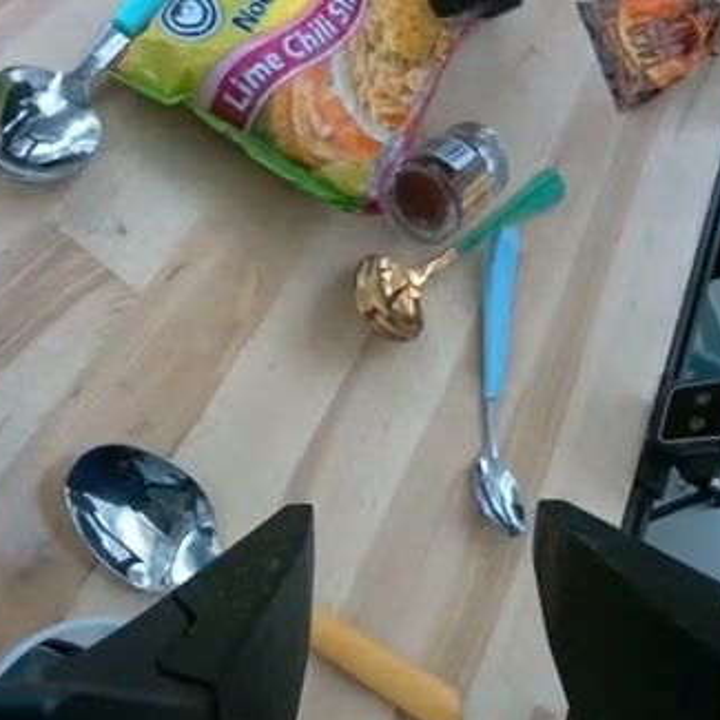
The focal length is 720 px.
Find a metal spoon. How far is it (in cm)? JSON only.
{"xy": [138, 501], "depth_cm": 23.0}
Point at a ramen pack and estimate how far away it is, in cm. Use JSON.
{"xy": [304, 74], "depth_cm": 27.4}
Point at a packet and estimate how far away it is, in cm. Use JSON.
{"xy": [654, 34], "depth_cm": 49.4}
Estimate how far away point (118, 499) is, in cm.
22.6
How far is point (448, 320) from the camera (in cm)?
35.0
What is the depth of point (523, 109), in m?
0.415
